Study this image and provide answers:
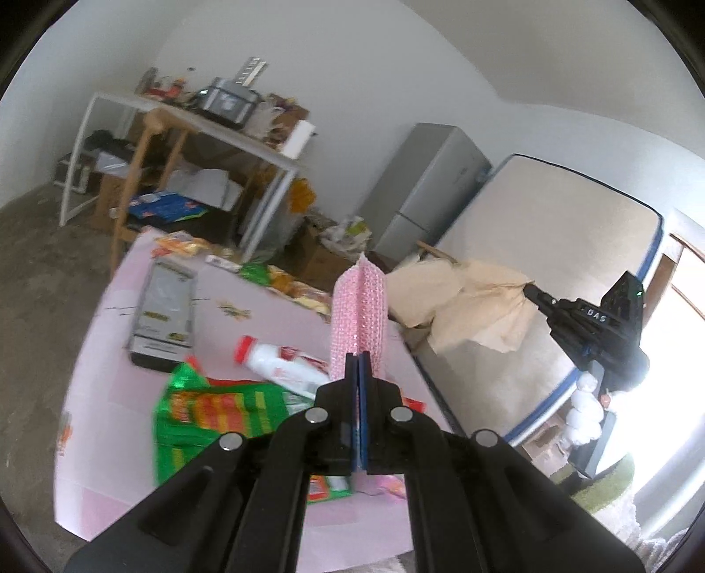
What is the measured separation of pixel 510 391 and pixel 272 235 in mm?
1799

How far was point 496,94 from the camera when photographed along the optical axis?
211.3 cm

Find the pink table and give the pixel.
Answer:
[102, 396]

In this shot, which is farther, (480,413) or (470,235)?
(470,235)

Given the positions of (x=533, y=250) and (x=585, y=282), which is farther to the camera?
(x=533, y=250)

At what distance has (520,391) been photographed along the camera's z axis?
124.3cm

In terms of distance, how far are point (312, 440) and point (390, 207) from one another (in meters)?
2.232

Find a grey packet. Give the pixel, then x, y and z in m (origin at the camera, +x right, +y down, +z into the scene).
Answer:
(162, 308), at (-0.258, 0.014, 0.303)

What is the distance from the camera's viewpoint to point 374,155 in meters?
2.271

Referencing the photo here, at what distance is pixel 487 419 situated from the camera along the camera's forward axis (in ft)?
4.332

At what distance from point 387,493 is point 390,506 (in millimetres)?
20

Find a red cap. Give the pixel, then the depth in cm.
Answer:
(244, 350), 33.9 cm

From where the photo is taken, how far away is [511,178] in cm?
177.7

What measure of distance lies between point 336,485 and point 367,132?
2.547 metres

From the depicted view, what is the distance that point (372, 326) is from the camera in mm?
129

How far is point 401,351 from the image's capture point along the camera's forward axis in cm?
71.1

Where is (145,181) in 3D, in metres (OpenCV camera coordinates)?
(-1.097, -0.614, 1.019)

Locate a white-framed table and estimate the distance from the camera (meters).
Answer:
(247, 141), 0.908 meters

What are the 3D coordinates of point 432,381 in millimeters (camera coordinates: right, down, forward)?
(533, 559, 1700)

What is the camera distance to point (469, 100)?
2.118 metres

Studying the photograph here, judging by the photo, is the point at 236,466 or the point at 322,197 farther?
the point at 322,197

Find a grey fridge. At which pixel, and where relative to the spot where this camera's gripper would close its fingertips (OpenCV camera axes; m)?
(432, 185), offset (0.634, -0.932, 1.843)

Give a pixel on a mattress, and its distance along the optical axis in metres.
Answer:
[550,229], 1.393 metres
